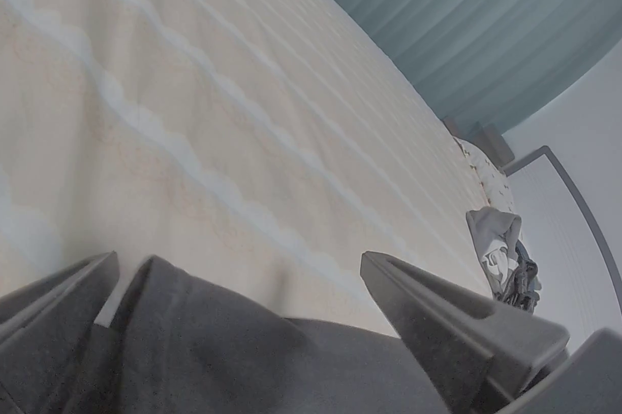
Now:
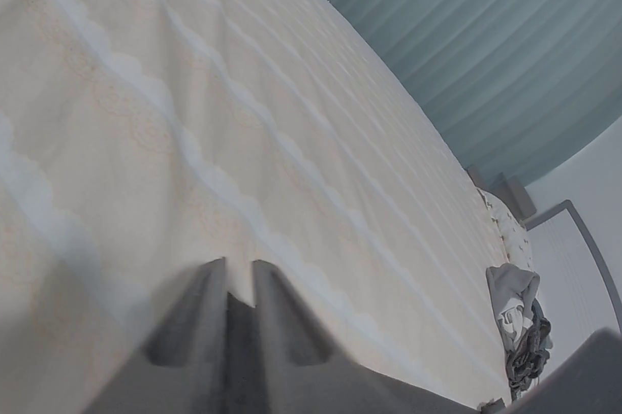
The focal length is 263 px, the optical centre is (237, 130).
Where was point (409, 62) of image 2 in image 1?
[378, 17]
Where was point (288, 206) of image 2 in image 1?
[225, 144]
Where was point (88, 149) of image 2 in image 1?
[3, 95]
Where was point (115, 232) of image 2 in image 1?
[25, 168]
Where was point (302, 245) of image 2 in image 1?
[241, 182]
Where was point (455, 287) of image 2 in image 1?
[432, 230]
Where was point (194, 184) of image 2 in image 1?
[113, 122]
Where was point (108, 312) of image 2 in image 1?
[17, 247]
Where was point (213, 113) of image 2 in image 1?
[138, 56]
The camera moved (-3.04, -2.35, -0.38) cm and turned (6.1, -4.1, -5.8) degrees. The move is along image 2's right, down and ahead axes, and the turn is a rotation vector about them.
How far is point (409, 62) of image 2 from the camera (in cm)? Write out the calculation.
Same point in image 1: (378, 17)
Lens distortion: too large to triangulate
Depth by eye ≈ 121.8 cm
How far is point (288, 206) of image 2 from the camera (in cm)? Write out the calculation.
Same point in image 1: (225, 144)
Lens distortion: small
With the camera's turn undone = (225, 144) rotated by (-6.1, 4.1, 5.8) degrees = (241, 172)
Disparity in x = 241 - 288 = -47 px
Pixels from centre = 241 - 237 = 4 px
Depth = (focal length · move right - pixels from centre · move ahead) / disparity = (263 · (-3.04) - 4 · (-0.38)) / (-47) = (-799.52 - (-1.52)) / (-47) = -798 / (-47) = 17.0 cm
